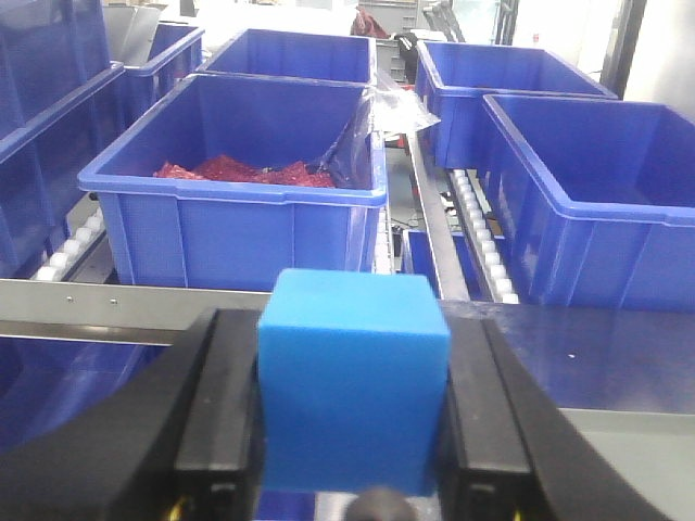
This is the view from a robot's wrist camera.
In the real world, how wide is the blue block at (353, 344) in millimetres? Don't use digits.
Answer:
Thirty-two millimetres.
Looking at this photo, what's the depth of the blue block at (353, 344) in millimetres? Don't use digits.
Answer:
Ninety-one millimetres.
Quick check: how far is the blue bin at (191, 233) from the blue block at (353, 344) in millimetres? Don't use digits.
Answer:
Five hundred eighty-two millimetres.
